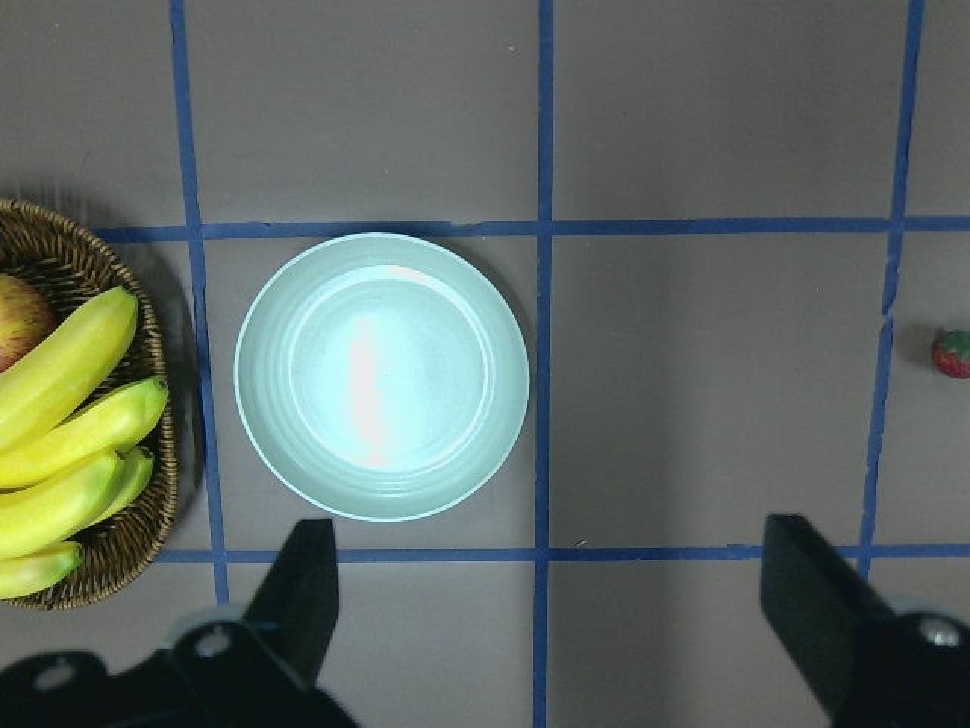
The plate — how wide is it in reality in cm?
19.8
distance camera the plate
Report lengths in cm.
49.4
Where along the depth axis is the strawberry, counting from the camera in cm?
47.7
